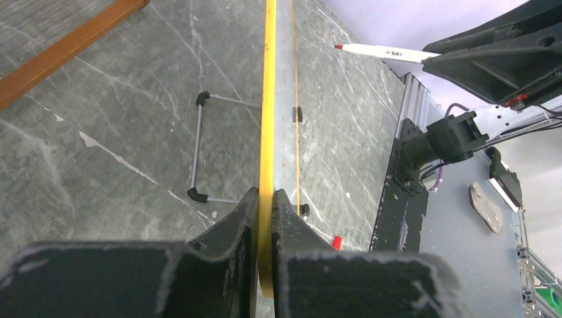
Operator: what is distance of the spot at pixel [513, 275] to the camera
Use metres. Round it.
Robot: About 0.72m.
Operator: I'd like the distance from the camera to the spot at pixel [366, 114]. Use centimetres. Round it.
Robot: Around 62cm.
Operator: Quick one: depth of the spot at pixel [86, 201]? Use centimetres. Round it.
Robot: Approximately 29cm.
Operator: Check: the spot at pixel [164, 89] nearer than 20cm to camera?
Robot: no
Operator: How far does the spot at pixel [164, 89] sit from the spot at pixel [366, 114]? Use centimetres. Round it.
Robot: 42cm
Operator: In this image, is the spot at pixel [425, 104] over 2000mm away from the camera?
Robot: no
